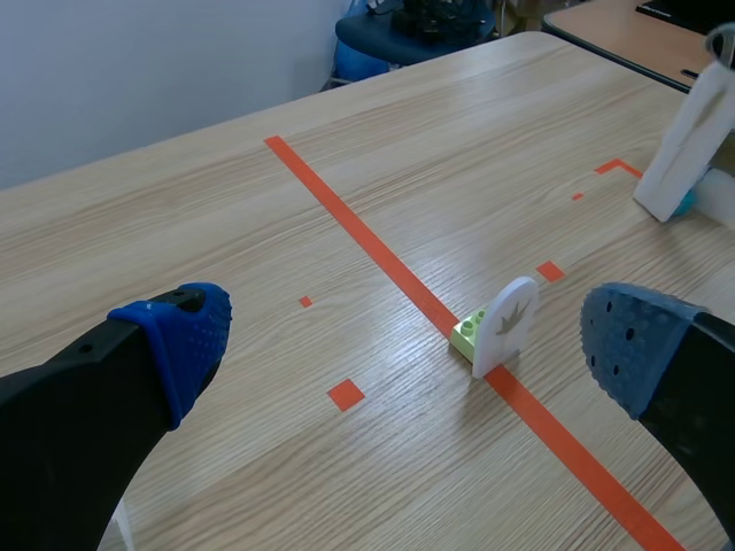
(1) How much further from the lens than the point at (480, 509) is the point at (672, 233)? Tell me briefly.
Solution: About 15.0 centimeters.
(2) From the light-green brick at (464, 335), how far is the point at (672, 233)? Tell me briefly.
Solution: 25.4 centimeters or so.
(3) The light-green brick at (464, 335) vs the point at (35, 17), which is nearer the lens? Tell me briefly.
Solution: The light-green brick at (464, 335), by the look of it.
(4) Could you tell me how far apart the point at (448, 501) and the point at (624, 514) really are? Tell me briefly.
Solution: Somewhere around 10.8 centimeters.
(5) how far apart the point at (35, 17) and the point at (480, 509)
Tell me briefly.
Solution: ~106.6 centimeters
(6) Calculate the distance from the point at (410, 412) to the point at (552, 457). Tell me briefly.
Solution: About 9.7 centimeters apart.
